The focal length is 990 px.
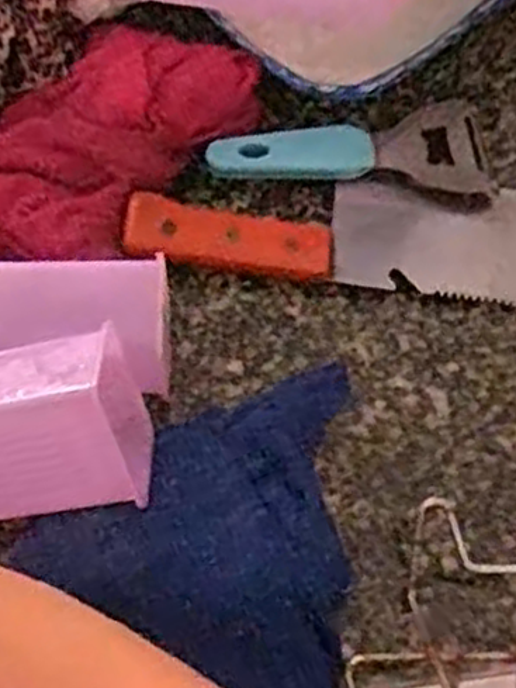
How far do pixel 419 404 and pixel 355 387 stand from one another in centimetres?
3.2

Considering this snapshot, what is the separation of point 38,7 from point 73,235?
0.113 meters

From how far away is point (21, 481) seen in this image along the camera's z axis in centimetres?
39.7

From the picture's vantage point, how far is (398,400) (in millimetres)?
475

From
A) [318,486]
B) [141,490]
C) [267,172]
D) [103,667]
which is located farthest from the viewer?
[267,172]

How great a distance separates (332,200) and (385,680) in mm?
231

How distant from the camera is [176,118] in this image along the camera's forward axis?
484 mm

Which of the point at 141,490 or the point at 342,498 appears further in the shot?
the point at 342,498

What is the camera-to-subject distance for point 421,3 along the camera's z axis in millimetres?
520

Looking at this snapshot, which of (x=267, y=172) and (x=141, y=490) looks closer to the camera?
(x=141, y=490)

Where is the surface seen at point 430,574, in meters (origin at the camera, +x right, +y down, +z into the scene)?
(0.078, 0.105, 0.451)

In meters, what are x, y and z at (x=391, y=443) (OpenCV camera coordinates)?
(0.063, 0.047, 0.468)

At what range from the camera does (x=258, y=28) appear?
1.644ft

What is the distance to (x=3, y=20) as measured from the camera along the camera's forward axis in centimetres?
47.3

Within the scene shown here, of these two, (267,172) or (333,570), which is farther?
(267,172)

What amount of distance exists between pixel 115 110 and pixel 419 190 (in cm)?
15.7

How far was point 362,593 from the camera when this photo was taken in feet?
1.457

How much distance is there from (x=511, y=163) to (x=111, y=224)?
20.8 centimetres

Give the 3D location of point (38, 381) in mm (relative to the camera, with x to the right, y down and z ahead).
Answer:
(-85, 15, 383)

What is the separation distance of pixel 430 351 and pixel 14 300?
199 mm

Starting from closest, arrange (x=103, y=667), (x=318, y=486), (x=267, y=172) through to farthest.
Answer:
(x=103, y=667)
(x=318, y=486)
(x=267, y=172)

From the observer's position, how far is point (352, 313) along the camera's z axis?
0.489m

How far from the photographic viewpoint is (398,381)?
478 mm
